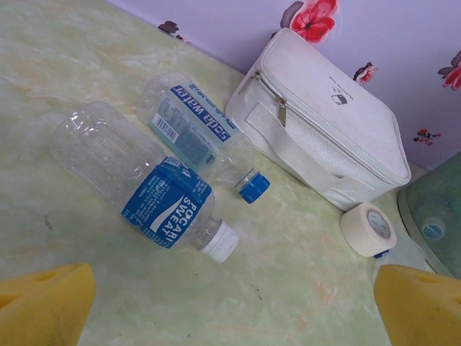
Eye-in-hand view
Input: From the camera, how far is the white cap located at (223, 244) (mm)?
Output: It's about 226 mm away.
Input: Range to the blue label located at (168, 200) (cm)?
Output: Roughly 20.5 cm from the viewpoint.
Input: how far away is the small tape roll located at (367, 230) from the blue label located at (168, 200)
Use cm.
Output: I get 27.3 cm.
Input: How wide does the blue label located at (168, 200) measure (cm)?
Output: Close to 4.5 cm.
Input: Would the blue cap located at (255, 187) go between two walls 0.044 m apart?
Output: yep
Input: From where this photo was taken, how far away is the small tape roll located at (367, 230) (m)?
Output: 0.359 m.
